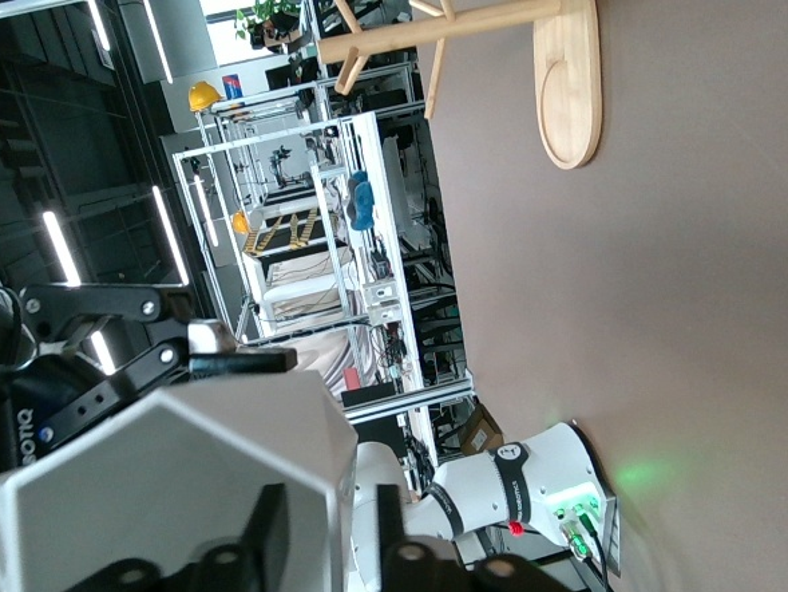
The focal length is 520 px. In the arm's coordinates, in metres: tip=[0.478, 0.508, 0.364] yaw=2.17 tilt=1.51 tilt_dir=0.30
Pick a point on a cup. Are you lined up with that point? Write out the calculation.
Cup: at (174, 497)
Spot straight below the gripper: (329, 512)
Error right in the picture ≈ -0.015 m
Error up in the picture ≈ -0.002 m
Picture right, in the arm's axes = (cos(yaw), sin(yaw)) = (cos(2.17), sin(2.17)) = (-0.564, 0.826)
Picture up, in the arm's axes = (-sin(yaw), cos(yaw)) = (-0.826, -0.564)
Move = error right × picture right + error up × picture up = -0.015 × (-0.564, 0.826) + (-0.002) × (-0.826, -0.564) = (0.010, -0.011) m
New position = tip + move = (0.478, 0.508) + (0.010, -0.011) = (0.488, 0.497) m
Distance to move = √(0.010² + (-0.011)²) = 0.015 m
Lined up (within 0.02 m)? 0.015 < 0.02, so yes
